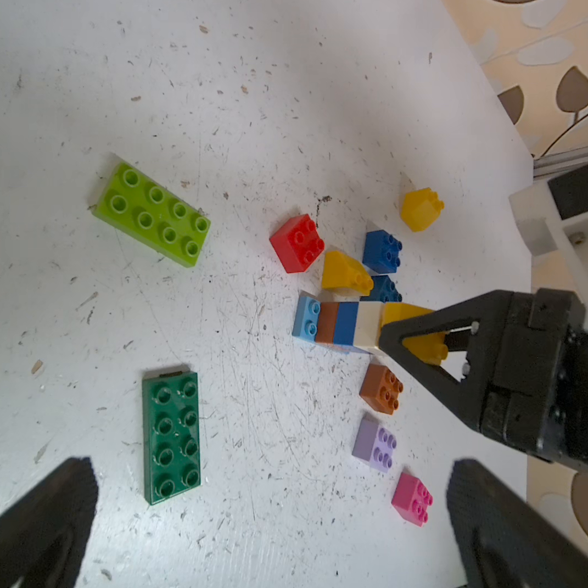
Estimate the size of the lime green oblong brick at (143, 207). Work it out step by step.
Real size ≈ 6.3 cm
Edges: (106, 186), (204, 242)
Size in pixels = √((204 - 106)² + (242 - 186)²) = 113 px
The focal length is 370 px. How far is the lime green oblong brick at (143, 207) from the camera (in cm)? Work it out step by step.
Depth = focal length × real size / size in pixels = 370 × 6.3 / 113 = 20.6 cm
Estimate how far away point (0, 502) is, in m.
0.167
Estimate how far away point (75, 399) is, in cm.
19.0
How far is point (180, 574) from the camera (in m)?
0.220
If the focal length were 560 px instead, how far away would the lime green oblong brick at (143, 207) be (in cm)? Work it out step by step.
Depth = focal length × real size / size in pixels = 560 × 6.3 / 113 = 31.2 cm
